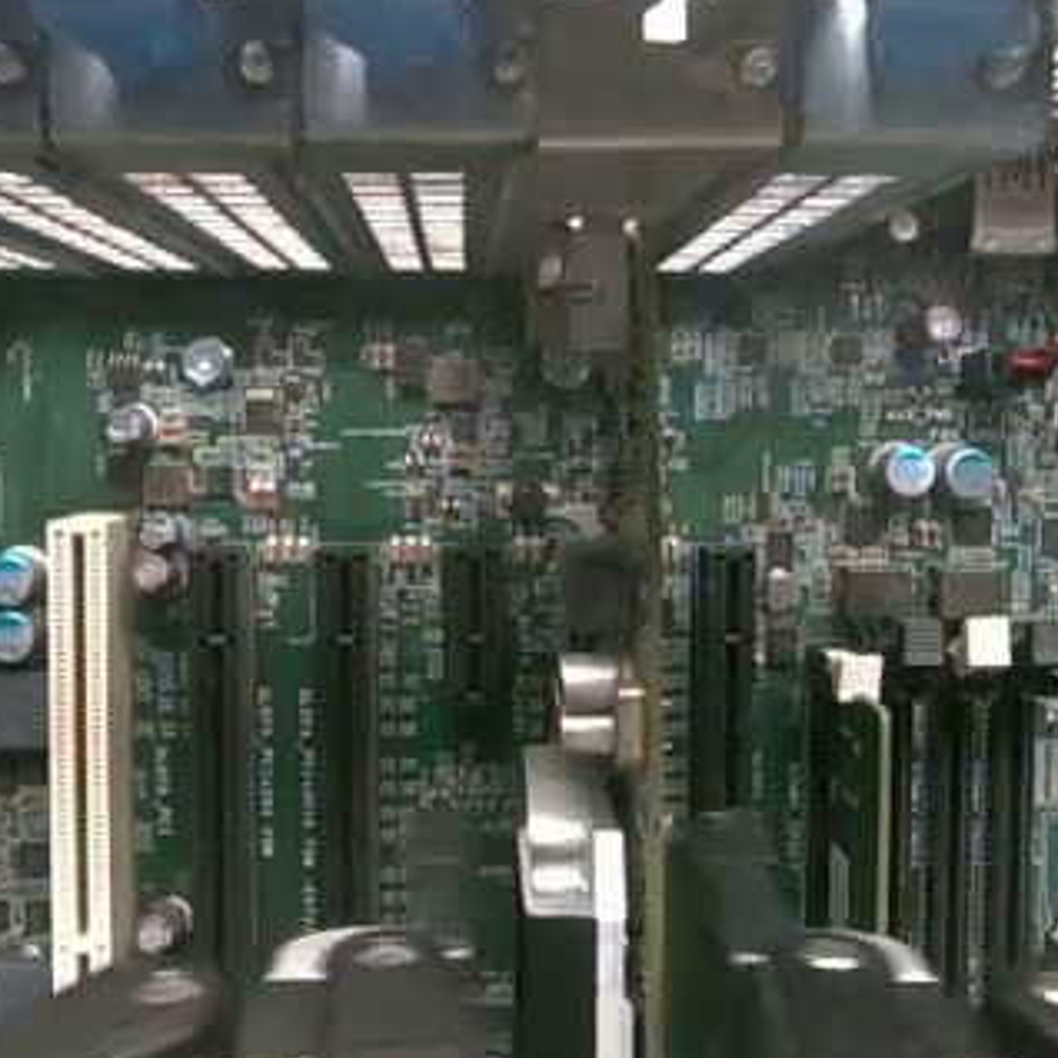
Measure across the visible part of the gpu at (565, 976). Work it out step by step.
Real span: about 1.2 cm
Edge pixels: (517, 976), (627, 976)
Span in the image = 627 - 517 = 110 px
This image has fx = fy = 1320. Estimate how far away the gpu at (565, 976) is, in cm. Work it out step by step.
Distance from the camera = focal length * real span / span in the image = 1320 * 1.2 / 110 = 14.4 cm
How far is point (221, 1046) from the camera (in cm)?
9.3
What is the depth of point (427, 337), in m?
0.215
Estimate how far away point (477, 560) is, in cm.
20.7
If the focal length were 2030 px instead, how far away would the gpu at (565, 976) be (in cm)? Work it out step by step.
Distance from the camera = focal length * real span / span in the image = 2030 * 1.2 / 110 = 22.1 cm
